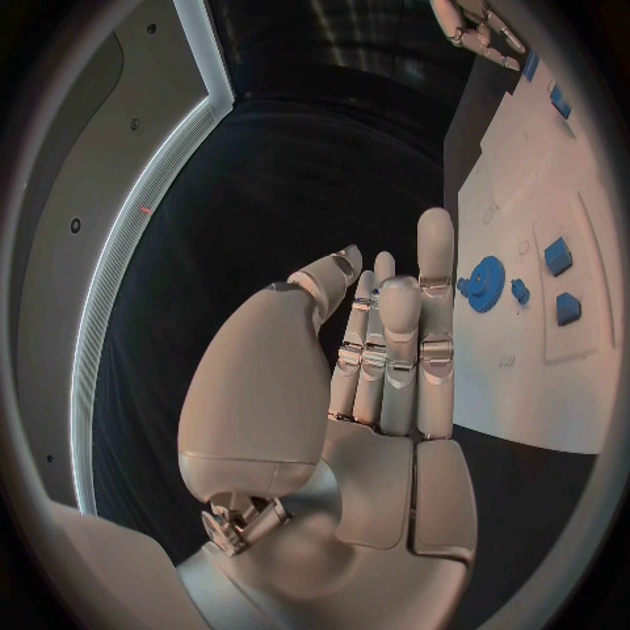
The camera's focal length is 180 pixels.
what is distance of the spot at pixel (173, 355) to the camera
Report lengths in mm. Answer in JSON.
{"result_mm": 654}
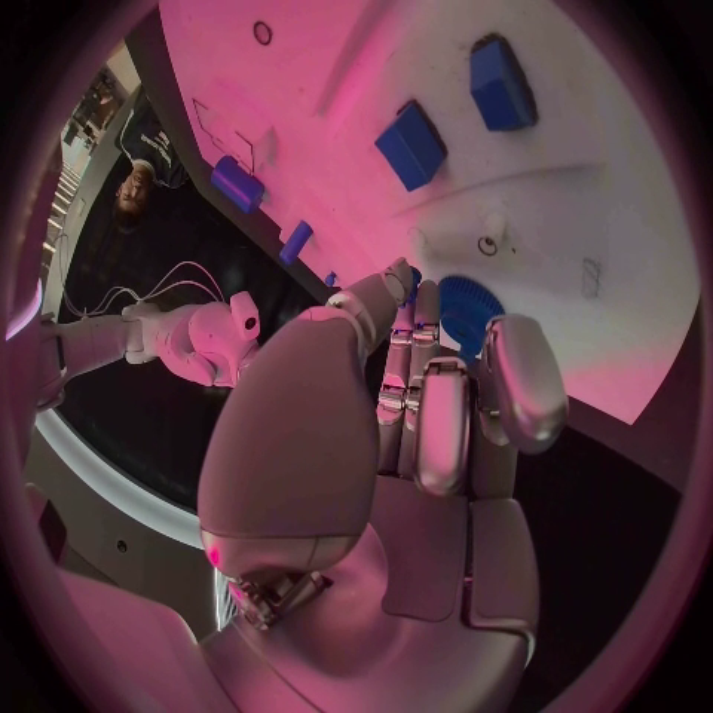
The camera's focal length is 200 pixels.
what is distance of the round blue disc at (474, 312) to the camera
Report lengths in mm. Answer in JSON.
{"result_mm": 125}
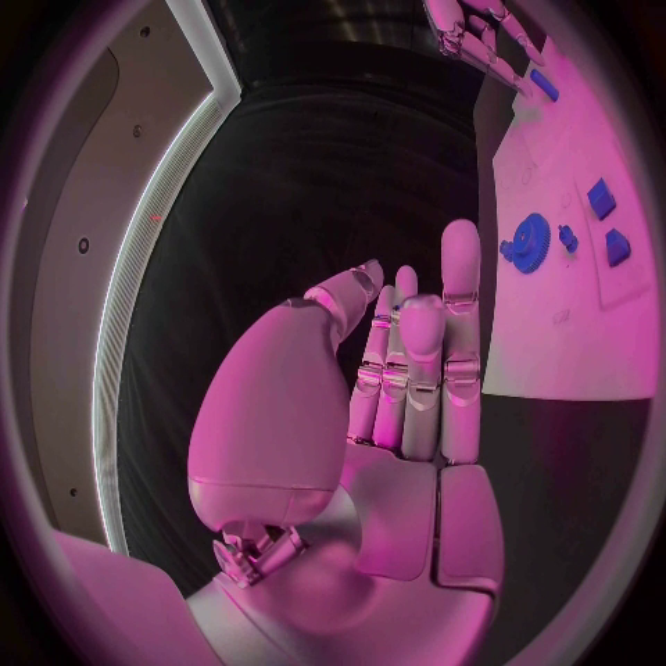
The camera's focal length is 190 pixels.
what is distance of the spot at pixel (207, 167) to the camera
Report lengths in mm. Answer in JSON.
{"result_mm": 800}
